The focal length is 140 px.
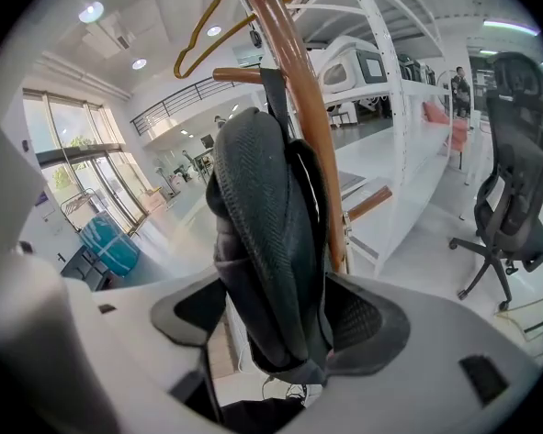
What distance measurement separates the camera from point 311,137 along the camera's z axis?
0.134m

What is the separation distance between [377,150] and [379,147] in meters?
0.073

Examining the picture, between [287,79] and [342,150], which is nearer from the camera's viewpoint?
[287,79]

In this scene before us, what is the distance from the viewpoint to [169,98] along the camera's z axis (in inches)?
149.50

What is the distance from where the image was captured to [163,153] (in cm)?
470.7

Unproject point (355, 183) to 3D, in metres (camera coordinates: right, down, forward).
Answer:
(0.414, -0.160, 0.608)

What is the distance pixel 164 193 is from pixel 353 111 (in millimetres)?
6216

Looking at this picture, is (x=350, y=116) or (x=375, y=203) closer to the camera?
(x=375, y=203)

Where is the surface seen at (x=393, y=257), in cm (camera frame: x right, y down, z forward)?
(88.3, 30.9, 79.3)

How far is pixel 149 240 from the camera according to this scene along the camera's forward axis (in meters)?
2.250

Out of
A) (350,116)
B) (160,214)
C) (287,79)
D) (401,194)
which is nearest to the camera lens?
(287,79)

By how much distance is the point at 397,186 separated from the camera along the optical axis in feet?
1.275

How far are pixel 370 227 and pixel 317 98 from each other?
1082mm

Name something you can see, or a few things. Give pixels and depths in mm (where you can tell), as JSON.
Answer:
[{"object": "pole", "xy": [299, 87], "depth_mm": 104}, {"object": "backpack", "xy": [267, 216]}]

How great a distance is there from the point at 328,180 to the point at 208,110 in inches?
267.19

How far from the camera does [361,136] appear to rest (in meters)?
2.196

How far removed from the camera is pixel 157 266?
1.484 metres

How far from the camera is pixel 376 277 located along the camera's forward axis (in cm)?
76.1
